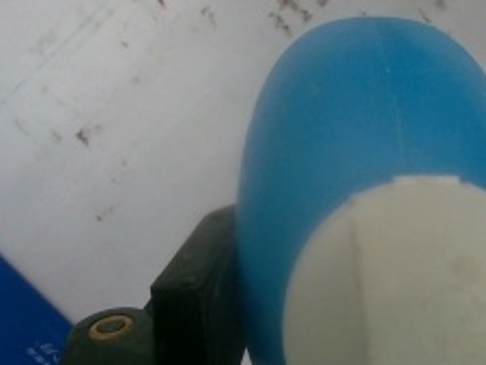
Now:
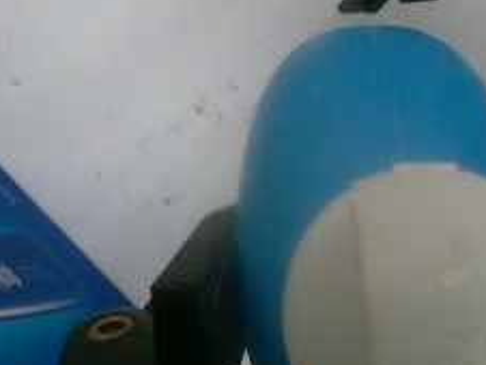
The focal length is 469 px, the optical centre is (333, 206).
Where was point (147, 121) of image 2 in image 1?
[47, 9]
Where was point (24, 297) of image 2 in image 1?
out of view
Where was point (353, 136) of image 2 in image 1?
moved
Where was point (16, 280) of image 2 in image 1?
out of view
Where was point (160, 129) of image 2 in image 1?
[68, 23]
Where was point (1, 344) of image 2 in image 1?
out of view
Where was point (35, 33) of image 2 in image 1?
out of view
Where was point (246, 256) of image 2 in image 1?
on the gripper
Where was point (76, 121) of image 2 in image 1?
out of view
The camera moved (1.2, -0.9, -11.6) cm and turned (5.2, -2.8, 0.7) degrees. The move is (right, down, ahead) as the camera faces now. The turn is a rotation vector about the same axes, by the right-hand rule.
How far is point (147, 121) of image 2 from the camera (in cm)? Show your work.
In image 1: (47, 9)
Lens distortion: small
Without the rotation = (47, 9) rotated by (-5.2, 2.8, -0.7) degrees = (84, 65)
Disparity in x = 84 - 147 = -63 px
Pixels from centre = 84 - 333 = -249 px
Depth = (focal length × move right - pixels from centre × move ahead) / disparity = (469 × 1.2 - (-249) × (-11.6)) / (-63) = (562.8 - 2888.4) / (-63) = -2325.6 / (-63) = 36.9 cm
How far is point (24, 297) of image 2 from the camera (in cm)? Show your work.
In image 1: out of view, so can't triangulate
Depth by eye ≈ 26.9 cm
